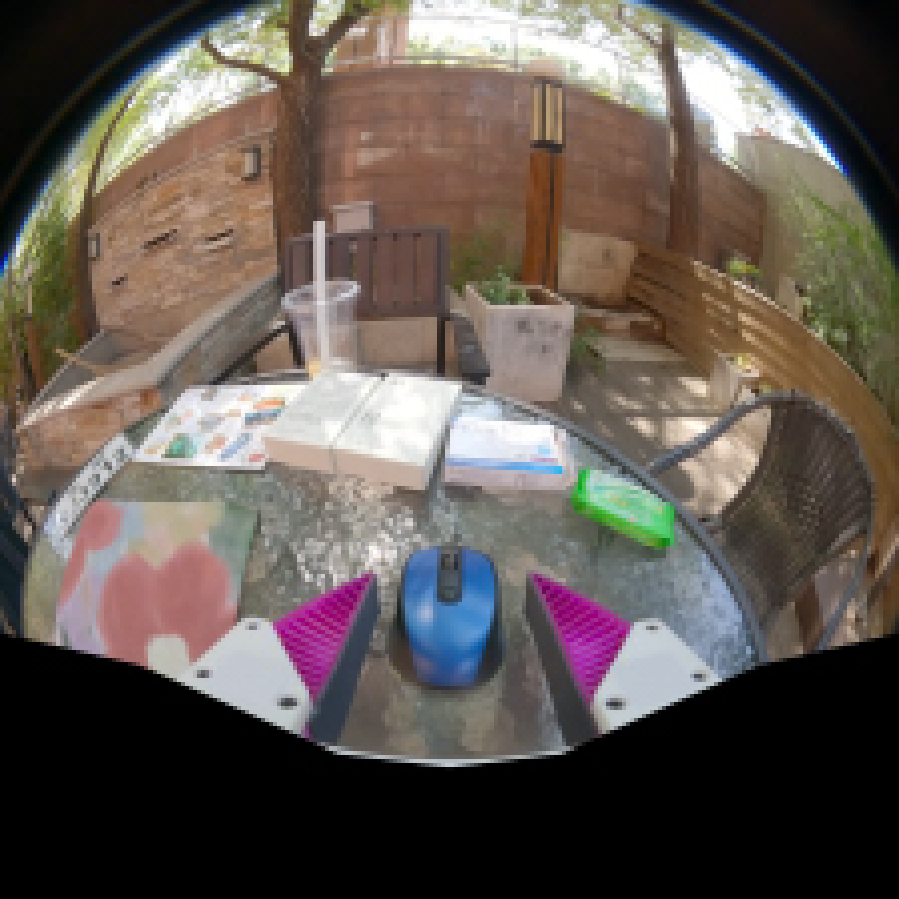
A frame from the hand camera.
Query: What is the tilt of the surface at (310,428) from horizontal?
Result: Approx. 1°.
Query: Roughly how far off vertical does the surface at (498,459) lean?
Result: Approx. 89°.
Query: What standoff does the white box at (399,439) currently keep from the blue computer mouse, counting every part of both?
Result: Approx. 7.2 cm.
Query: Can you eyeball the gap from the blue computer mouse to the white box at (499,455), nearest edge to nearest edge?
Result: Approx. 7.7 cm.
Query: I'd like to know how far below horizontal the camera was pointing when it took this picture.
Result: Approx. 42°.
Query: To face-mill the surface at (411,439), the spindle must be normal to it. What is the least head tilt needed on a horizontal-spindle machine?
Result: Approx. 88°.
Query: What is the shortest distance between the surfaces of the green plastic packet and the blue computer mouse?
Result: Approx. 9.2 cm.
